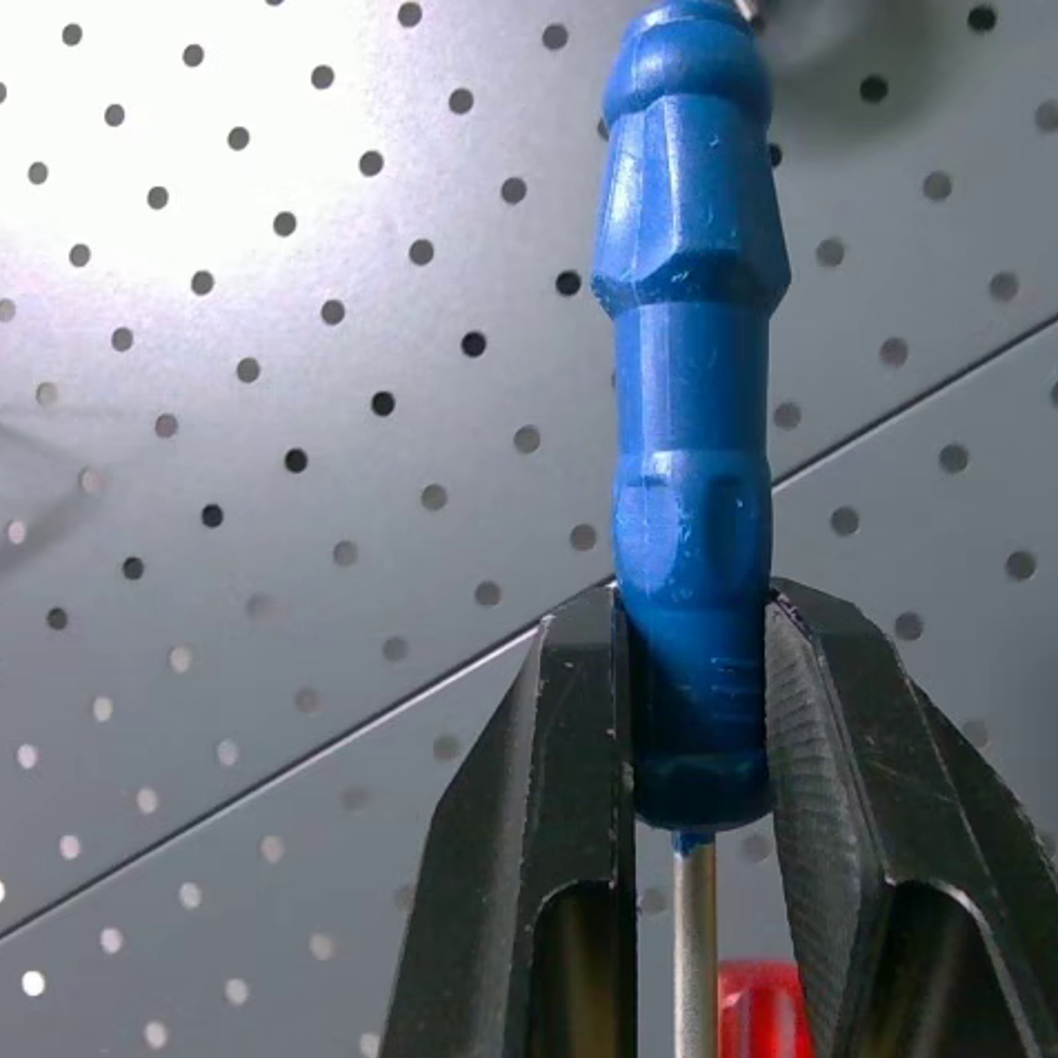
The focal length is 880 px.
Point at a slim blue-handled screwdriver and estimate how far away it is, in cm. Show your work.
Location: (692, 265)
Edge pixels: (616, 533), (770, 533)
Size in pixels = 770 - 616 = 154 px
Real size ~ 1.7 cm
Distance = focal length * real size / size in pixels = 880 * 1.7 / 154 = 9.7 cm
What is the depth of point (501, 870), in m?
0.063
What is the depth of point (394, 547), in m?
0.226
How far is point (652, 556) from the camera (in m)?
0.094
